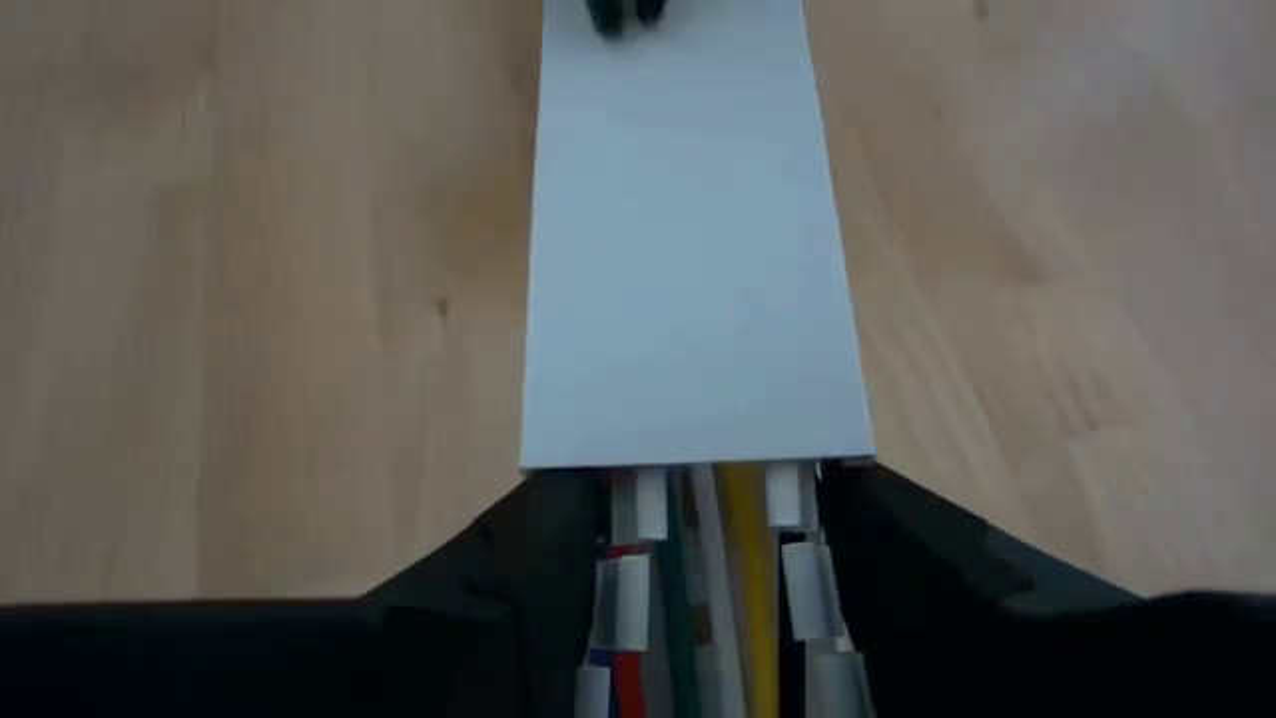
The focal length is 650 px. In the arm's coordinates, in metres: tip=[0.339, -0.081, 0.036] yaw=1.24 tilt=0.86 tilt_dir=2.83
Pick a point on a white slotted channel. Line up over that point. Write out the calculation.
White slotted channel: at (686, 238)
Spot straight below the gripper: (708, 473)
Gap right in the image ~ -0.003 m
Gap up in the image ~ 0.033 m
Image right, in the arm's axes = (cos(yaw), sin(yaw)) = (cos(1.24), sin(1.24)) = (0.325, 0.946)
Image up, in the arm's axes = (-sin(yaw), cos(yaw)) = (-0.946, 0.325)
Move = gap right * image right + gap up * image up = -0.003 * (0.325, 0.946) + 0.033 * (-0.946, 0.325) = (-0.032, 0.008) m
New position = tip + move = (0.339, -0.081) + (-0.032, 0.008) = (0.307, -0.073) m
Distance to move = sqrt((-0.032)**2 + 0.008**2) = 0.033 m
Lined up to begin with (within 0.02 m)? 0.033 >= 0.02, so no
